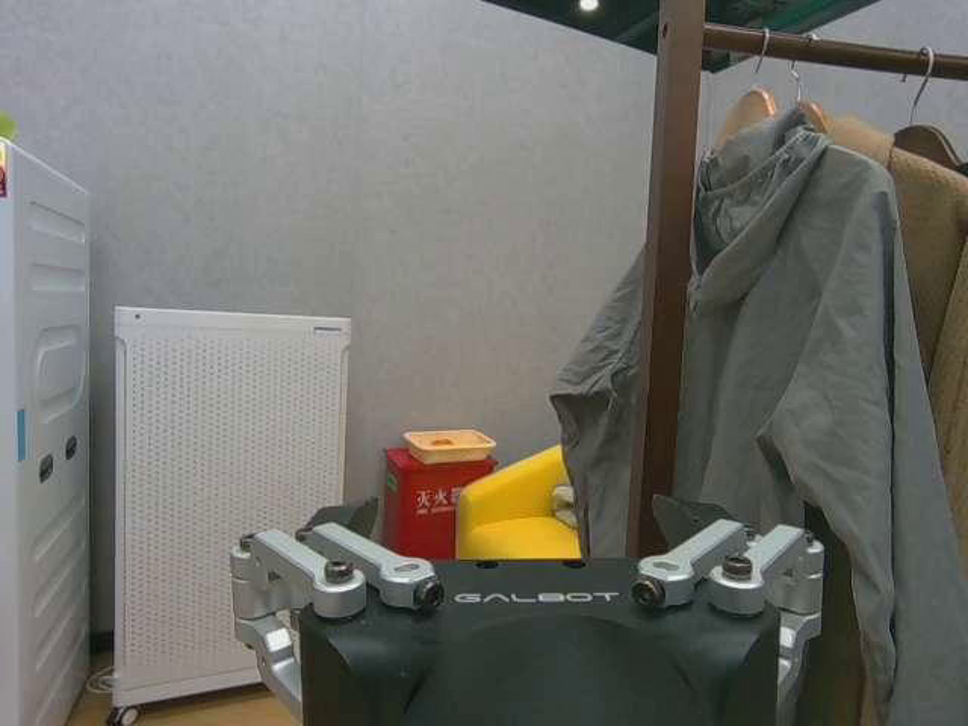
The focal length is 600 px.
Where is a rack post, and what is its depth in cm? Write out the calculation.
Location: (643, 483)
Edge pixels: (644, 276), (686, 279)
Size in pixels = sqrt((686 - 644)^2 + (279 - 276)^2) = 42 px
True size ≈ 4.1 cm
Depth = focal length * true size / size in pixels = 600 * 4.1 / 42 = 58.6 cm
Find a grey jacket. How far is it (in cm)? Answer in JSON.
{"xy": [805, 397], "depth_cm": 47.2}
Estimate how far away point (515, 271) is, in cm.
226.1
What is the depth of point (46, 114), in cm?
162.1
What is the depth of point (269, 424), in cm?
157.2
